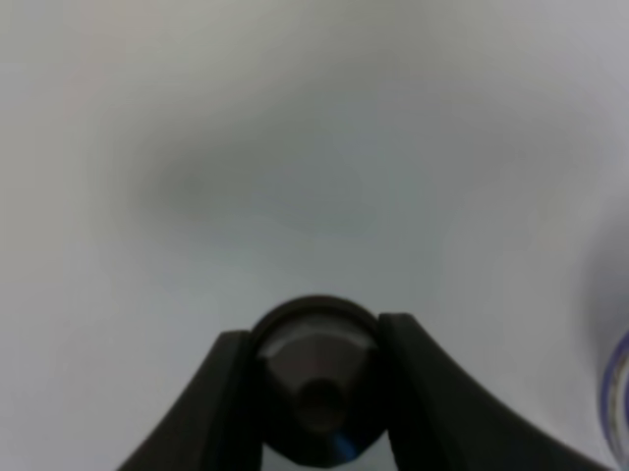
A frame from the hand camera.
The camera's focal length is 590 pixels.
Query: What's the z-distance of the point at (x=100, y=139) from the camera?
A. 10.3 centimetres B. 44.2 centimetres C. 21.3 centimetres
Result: C
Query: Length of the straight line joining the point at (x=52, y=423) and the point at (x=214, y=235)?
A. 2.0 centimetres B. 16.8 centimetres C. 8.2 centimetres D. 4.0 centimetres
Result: C
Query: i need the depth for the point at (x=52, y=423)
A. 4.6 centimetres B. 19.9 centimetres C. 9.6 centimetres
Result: B
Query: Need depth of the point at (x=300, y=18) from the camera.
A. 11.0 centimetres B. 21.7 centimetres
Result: B
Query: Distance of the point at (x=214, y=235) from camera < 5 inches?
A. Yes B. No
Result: B
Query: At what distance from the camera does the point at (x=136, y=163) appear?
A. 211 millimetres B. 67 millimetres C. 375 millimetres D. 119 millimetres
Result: A
